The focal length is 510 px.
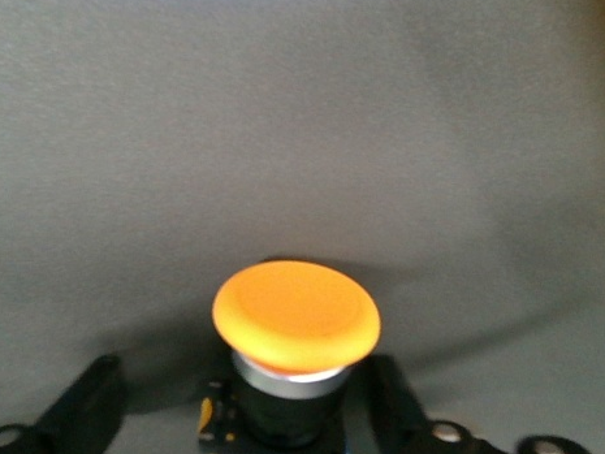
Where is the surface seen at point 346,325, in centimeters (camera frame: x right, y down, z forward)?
(1.0, 2.3, 12.1)

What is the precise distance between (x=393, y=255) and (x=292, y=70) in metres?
0.058

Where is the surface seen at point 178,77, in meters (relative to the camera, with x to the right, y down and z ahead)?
(-0.030, -0.037, 0.120)

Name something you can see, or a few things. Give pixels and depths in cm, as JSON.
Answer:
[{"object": "orange cap", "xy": [297, 314], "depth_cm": 12.2}]

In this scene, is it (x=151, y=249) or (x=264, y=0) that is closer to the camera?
(x=264, y=0)

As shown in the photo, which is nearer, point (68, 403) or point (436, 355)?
point (68, 403)

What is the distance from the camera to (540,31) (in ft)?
0.404

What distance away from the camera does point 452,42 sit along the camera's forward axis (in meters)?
0.123

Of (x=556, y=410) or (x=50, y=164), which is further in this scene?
(x=556, y=410)

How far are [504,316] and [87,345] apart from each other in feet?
0.401

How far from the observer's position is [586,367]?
161mm

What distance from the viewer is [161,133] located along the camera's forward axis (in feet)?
0.410

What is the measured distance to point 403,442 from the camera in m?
0.119

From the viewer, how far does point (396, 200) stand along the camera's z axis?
13.7cm

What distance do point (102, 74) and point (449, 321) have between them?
11.7cm

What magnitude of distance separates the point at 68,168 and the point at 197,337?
60mm

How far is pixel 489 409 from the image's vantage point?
164 mm

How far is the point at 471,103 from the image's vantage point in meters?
0.129
